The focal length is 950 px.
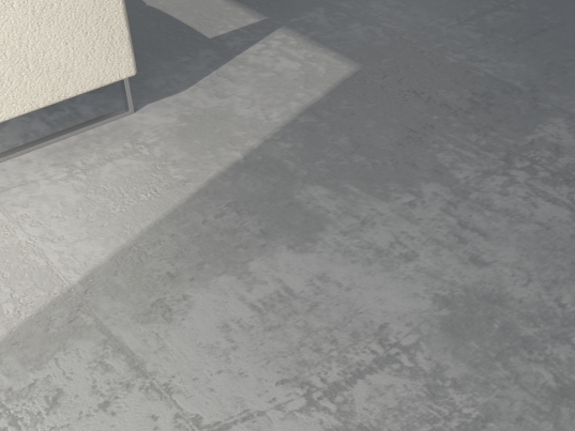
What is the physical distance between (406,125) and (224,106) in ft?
1.99

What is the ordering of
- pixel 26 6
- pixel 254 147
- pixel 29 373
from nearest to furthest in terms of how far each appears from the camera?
pixel 29 373, pixel 26 6, pixel 254 147

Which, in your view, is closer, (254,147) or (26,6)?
(26,6)

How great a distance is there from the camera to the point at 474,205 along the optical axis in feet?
8.39

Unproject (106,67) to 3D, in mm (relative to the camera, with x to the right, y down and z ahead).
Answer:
(-555, -453, 2928)

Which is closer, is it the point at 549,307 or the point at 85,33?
the point at 549,307

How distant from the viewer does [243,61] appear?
3387mm

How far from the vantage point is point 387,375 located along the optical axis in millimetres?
2047

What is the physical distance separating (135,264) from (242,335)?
16.2 inches

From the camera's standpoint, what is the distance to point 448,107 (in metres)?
3.01

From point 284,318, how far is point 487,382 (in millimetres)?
497

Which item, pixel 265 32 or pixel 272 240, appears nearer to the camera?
pixel 272 240

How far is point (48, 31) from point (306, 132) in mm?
819

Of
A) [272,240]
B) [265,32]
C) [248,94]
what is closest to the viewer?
[272,240]

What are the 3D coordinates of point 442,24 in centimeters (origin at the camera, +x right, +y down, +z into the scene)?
(57, -71, 353)

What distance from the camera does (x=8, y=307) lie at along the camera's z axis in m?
2.33

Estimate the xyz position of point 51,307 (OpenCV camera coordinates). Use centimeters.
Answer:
(-58, 23, 232)

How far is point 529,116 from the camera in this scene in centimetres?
293

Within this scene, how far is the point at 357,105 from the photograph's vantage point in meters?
3.06

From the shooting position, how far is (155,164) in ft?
9.34

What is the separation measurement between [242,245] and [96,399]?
614mm

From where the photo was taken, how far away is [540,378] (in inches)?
79.2

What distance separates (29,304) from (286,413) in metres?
0.75
